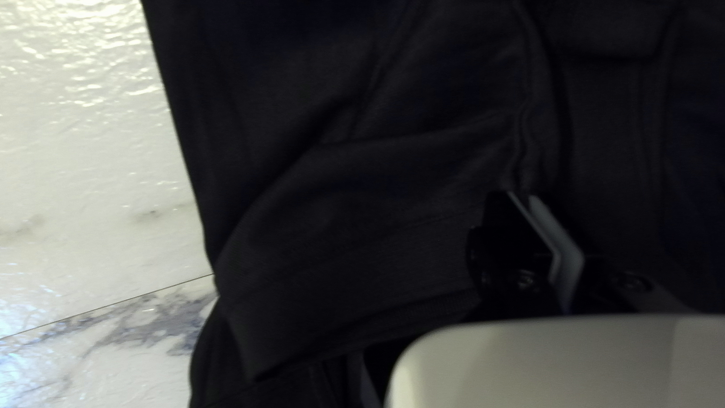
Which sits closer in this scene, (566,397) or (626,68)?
(566,397)

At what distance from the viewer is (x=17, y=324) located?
23.8cm

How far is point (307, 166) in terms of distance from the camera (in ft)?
0.620

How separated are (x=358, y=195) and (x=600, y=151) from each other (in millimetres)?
101

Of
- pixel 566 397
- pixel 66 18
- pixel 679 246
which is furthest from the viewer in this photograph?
pixel 679 246

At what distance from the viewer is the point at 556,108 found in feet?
0.613

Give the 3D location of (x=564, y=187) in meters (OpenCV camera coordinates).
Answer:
(0.085, -0.007, 0.199)

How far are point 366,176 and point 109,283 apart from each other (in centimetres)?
14.9

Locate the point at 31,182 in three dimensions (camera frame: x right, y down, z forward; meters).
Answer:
(-0.155, -0.010, 0.207)

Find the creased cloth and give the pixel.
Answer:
(379,216)

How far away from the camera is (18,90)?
191mm

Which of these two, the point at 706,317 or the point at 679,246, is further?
the point at 679,246

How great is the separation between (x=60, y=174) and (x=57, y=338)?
10.0cm

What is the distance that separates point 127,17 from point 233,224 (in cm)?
9.5

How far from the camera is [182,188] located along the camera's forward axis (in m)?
0.211

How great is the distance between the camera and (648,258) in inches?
8.27

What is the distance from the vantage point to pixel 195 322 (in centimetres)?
24.1

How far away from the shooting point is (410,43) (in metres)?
0.178
